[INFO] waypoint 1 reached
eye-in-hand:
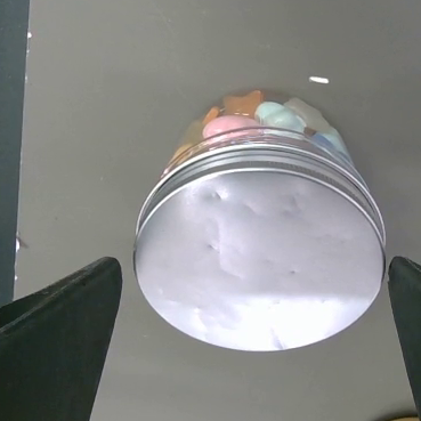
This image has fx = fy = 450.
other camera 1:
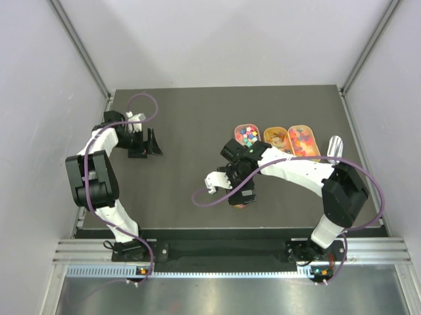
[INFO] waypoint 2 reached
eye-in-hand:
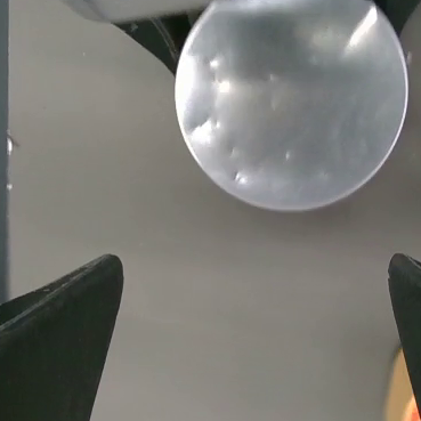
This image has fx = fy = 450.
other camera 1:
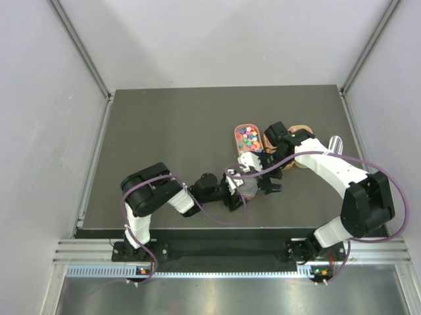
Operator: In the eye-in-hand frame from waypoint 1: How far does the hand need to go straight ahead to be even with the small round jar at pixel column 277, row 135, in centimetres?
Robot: 3.4 cm
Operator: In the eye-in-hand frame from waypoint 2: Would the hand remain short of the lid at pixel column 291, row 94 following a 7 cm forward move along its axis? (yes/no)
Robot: no
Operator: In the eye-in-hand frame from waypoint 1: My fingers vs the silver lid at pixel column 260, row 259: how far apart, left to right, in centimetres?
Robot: 0.2 cm to the right
